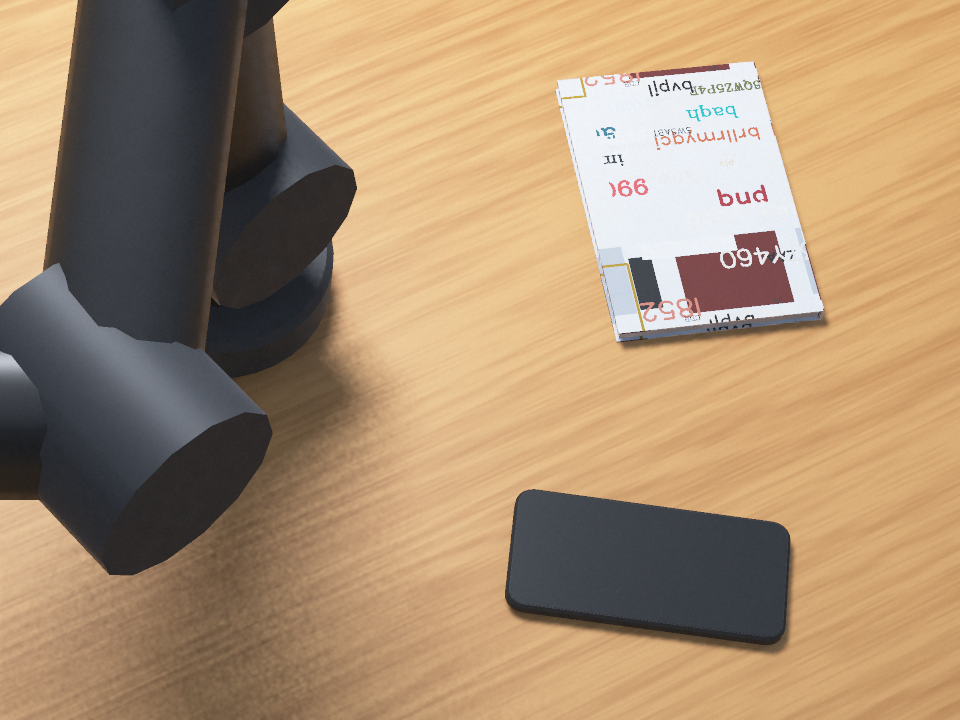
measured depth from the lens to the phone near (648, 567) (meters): 1.74
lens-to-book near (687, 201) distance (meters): 1.87
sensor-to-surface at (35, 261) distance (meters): 1.82
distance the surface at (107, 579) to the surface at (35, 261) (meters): 0.20
